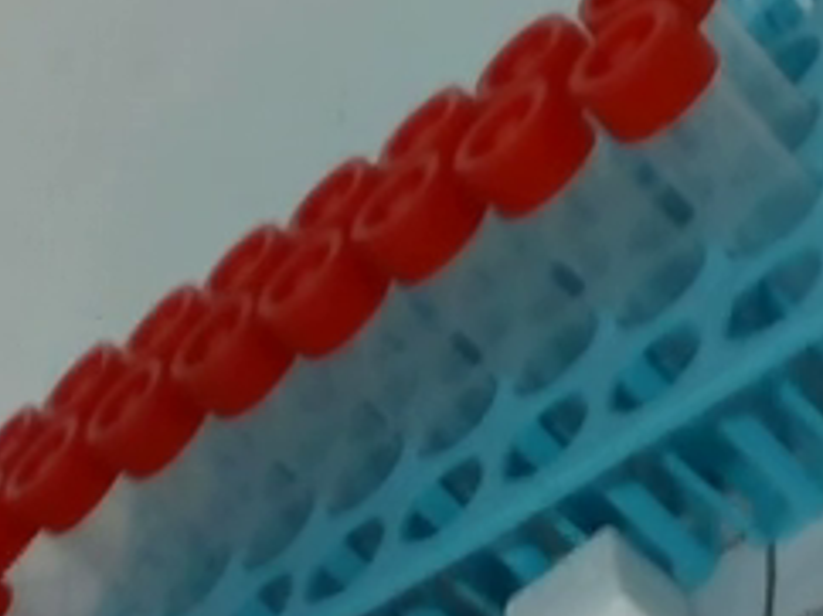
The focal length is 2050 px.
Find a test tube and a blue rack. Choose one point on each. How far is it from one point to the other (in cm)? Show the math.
Test tube: at (654, 83), depth ≈ 41.3 cm
Blue rack: at (698, 433), depth ≈ 43.0 cm
Gap across the image ≈ 7.2 cm
Depth gap = 43.0 - 41.3 = 1.7 cm
Distance = sqrt(gap across the image^2 + depth gap^2) = sqrt(7.2^2 + 1.7^2) = 7.4 cm
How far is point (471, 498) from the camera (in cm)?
47.3
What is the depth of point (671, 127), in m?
0.42
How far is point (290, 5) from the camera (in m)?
0.62
